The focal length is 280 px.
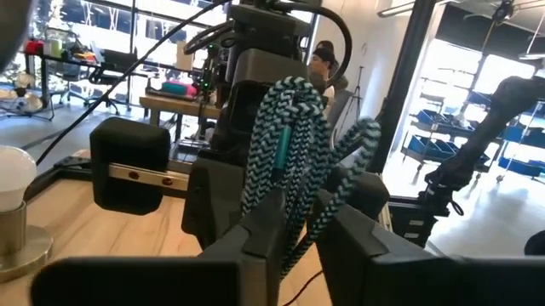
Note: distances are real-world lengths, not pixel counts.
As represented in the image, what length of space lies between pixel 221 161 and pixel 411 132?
488.7 centimetres

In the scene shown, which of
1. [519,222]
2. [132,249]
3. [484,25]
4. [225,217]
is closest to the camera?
[225,217]

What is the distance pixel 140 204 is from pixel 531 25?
5765 millimetres

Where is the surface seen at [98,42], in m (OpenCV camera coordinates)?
(-2.393, -1.547, 3.709)

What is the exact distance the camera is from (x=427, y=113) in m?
4.368

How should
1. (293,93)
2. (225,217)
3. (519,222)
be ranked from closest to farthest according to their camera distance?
(293,93)
(225,217)
(519,222)

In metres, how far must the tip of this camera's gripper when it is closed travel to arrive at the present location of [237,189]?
0.065

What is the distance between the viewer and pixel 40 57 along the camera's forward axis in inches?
132.10

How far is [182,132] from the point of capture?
9.932ft

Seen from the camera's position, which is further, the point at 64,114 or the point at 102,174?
the point at 64,114

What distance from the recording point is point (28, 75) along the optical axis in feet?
11.046

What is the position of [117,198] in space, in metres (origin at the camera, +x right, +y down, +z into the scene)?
(-0.101, 0.028, 0.176)

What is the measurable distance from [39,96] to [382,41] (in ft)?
15.060

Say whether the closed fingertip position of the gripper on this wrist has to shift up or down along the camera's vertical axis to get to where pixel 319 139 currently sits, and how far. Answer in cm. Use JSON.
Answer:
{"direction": "up", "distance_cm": 2.4}

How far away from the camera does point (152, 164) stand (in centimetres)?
17.5

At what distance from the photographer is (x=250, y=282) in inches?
1.66

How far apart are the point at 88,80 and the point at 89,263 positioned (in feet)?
14.518

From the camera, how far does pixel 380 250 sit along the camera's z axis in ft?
0.198

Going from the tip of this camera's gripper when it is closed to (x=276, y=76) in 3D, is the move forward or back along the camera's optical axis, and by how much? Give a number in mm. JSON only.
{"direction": "forward", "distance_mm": 72}

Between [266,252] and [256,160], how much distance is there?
45 mm

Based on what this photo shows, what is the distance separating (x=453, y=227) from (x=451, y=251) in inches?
22.04

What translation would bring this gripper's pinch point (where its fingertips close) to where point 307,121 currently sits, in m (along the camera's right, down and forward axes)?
(0.001, -0.031, -0.014)

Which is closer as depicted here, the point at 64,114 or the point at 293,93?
the point at 293,93

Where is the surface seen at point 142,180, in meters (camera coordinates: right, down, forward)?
(-0.084, 0.016, 0.174)

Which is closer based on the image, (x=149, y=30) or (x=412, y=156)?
(x=149, y=30)

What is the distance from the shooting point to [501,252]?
2.525 metres

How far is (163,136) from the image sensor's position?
175 mm
